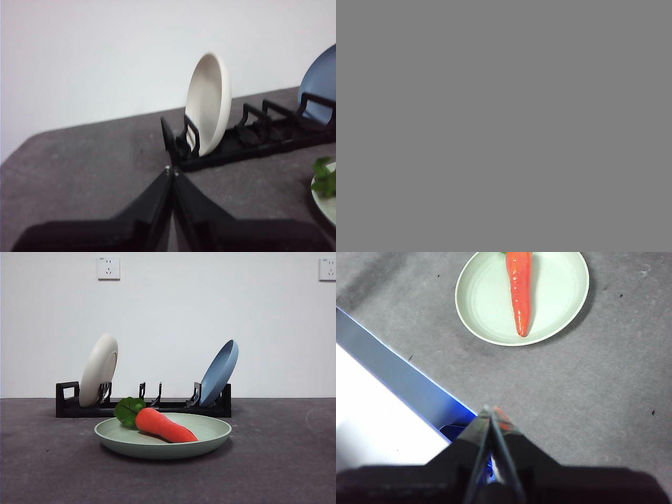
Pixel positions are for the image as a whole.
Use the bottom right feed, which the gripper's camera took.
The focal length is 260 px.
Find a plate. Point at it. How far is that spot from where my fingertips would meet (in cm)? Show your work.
Where the fingertips would meet: pixel (490, 414), depth ≈ 13.4 cm
Plate: pixel (556, 290), depth ≈ 39.5 cm
Ahead = object depth − fingertip depth = 39.5 − 13.4 = 26.1 cm
Right of the fingertips ≈ 9.9 cm
Down from the fingertips ≈ -13.7 cm
Total distance = √(ahead² + right² + down²) = √(26.1² + 9.9² + (-13.7)²) = 31.1 cm
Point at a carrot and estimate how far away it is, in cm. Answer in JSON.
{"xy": [519, 286], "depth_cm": 37.7}
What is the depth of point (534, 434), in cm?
33.6
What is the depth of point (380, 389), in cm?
41.5
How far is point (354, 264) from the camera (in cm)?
52.7
